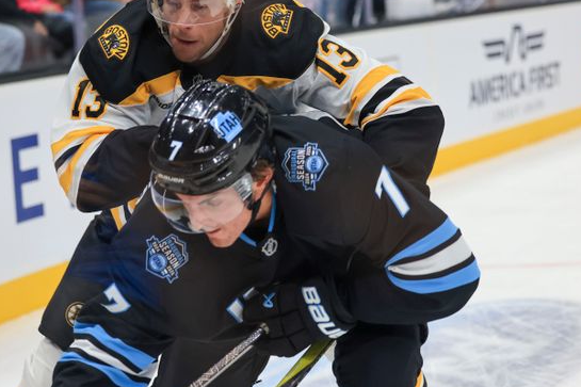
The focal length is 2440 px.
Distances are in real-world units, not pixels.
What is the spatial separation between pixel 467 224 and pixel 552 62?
4.81m

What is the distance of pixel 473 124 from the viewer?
47.2 feet

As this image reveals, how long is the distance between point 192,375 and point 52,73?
5.04 metres

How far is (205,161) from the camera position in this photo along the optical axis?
3.82 meters

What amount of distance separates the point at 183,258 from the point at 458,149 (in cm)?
998

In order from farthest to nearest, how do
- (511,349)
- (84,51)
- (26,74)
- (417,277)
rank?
(26,74)
(511,349)
(84,51)
(417,277)

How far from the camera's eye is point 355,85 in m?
5.26

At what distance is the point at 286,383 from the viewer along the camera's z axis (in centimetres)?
464

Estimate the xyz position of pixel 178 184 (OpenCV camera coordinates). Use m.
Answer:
(-0.18, -0.01, 3.86)

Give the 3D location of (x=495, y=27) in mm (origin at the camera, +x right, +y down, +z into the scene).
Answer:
(1239, -1006, 14784)

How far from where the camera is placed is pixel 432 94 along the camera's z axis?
44.7ft

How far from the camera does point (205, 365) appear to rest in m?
4.64

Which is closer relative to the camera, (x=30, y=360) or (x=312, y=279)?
(x=312, y=279)

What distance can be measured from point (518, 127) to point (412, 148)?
33.9 ft

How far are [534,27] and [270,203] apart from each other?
11539 millimetres

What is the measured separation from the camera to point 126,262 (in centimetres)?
431

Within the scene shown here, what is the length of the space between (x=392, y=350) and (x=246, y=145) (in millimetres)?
629

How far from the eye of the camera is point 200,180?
12.6 ft

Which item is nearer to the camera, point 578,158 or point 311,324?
point 311,324

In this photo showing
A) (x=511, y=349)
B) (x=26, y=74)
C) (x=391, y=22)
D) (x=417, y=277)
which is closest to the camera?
(x=417, y=277)

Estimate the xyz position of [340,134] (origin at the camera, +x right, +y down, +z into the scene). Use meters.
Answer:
(0.09, -0.10, 4.24)

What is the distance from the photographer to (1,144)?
8765mm

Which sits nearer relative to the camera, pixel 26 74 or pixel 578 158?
pixel 26 74
